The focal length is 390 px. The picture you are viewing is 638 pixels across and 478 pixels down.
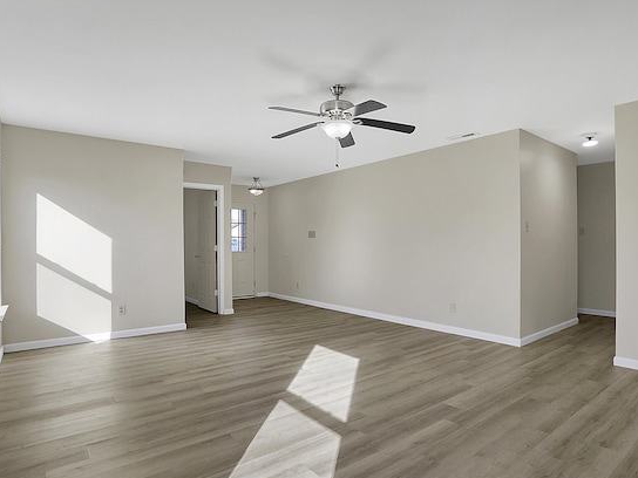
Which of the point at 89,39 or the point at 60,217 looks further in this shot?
the point at 60,217

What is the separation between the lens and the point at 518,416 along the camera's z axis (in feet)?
9.02

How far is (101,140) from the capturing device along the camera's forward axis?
517cm

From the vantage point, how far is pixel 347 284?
7197 mm

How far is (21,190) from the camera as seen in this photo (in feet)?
15.4

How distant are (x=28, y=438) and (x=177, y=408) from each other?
0.91 meters

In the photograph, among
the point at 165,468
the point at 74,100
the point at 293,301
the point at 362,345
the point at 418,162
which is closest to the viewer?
the point at 165,468

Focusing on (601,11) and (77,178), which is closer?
(601,11)

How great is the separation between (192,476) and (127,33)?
2.74 m

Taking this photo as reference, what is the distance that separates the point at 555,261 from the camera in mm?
5243

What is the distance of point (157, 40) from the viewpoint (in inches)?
105

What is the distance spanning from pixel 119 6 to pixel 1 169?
3.41m

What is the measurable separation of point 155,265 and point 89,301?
2.95ft

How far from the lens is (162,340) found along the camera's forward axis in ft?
16.9

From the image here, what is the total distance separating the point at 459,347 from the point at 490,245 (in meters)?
1.37

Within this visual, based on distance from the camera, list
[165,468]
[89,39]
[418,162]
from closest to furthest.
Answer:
1. [165,468]
2. [89,39]
3. [418,162]

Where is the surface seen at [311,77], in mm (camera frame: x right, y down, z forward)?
(-59, -1338, 3209)

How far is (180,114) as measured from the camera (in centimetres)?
418

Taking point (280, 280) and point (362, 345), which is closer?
point (362, 345)

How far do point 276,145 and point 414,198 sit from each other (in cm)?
223

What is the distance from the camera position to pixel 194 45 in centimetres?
273

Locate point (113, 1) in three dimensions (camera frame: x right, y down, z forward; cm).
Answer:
(-117, -135, 225)

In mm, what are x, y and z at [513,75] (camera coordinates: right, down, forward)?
(1602, -1348, 3115)
